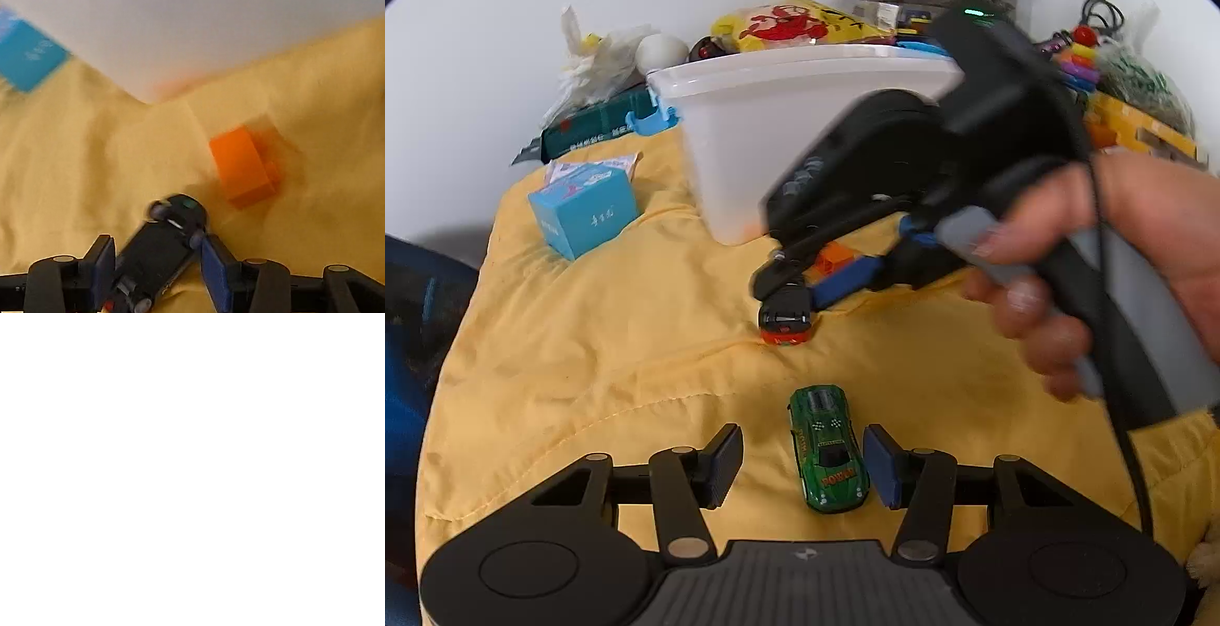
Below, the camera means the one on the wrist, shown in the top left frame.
the upturned toy car at pixel 157,261 observed depth: 0.16m.
camera-to-point 331,151 distance: 0.15m.
distance between point 25,88 and the upturned toy car at pixel 157,261: 0.21m.
point 76,244 vs point 25,88 farther: Point 25,88.
